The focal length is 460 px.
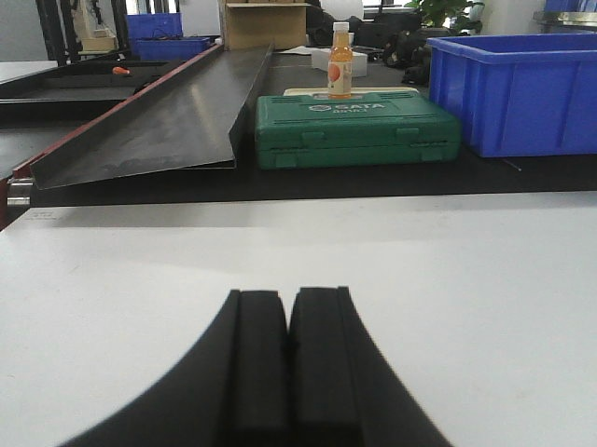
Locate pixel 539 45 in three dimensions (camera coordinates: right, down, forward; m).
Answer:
(0.553, -0.351, 1.024)

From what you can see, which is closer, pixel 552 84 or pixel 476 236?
pixel 476 236

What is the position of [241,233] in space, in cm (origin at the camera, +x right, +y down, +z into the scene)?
(-6.7, 4.2, 65.1)

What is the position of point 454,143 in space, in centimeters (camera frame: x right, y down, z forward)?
(27.7, -10.0, 77.2)

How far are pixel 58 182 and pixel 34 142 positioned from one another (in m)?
0.765

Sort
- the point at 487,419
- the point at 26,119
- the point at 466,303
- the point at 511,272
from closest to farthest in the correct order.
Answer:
the point at 487,419 < the point at 466,303 < the point at 511,272 < the point at 26,119

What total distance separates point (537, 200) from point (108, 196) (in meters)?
0.688

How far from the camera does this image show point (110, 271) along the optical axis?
0.565 metres

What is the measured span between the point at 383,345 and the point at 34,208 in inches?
24.01

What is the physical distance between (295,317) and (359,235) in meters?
0.543

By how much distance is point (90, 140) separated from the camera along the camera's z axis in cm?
87.7

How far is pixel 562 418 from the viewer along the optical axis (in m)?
0.352

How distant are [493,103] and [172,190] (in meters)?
0.544

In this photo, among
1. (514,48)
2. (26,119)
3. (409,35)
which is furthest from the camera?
(409,35)

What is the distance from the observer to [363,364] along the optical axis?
0.285 feet

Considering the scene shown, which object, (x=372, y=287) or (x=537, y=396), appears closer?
(x=537, y=396)

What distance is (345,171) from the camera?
77.6 cm

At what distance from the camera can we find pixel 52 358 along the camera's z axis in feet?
1.401

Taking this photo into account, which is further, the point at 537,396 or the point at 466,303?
the point at 466,303

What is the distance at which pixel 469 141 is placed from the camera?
2.680 feet

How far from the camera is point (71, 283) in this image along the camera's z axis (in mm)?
542

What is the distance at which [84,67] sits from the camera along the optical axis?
268.8 cm

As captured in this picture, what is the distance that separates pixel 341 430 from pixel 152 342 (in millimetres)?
411
